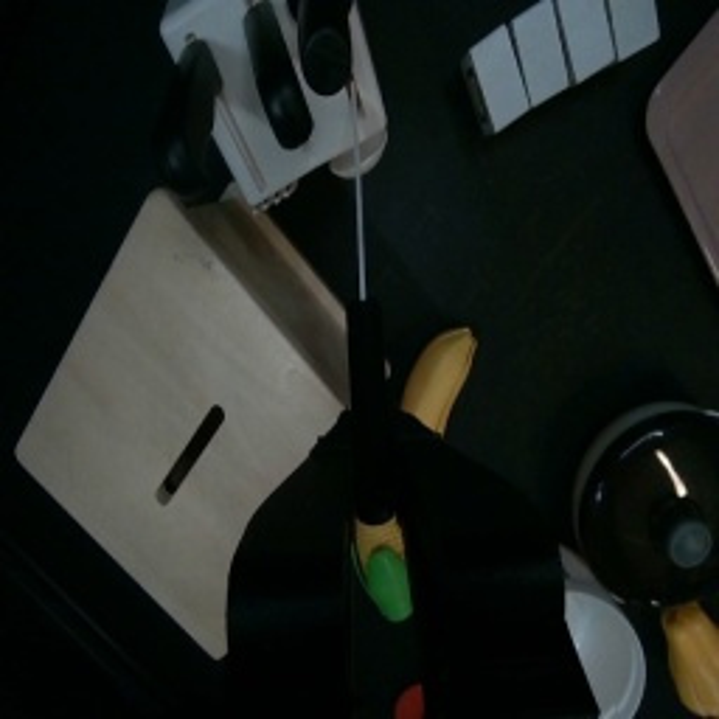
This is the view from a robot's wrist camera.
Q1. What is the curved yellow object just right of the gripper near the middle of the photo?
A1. A banana, possibly a toy.

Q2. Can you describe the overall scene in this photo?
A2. A dimly lit dark surface holds an assortment of kitchen-style items seen from above. A pale wooden piece with a slot and a white block with black handles are on the left, while a dark round lid and part of a pinkish item are on the right. A dark gripper reaches in from the bottom, with yellow and green items near it.

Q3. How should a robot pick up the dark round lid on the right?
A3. Grip the knob and lift straight up.

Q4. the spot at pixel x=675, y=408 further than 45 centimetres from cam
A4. No.

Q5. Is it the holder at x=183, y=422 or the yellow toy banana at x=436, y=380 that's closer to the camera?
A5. The holder.

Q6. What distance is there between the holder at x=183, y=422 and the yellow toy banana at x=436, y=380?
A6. Around 15.6 centimetres.

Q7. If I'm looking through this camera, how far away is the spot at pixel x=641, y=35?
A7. Around 23.0 centimetres.

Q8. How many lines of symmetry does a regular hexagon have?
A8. A regular hexagon has six lines of symmetry.

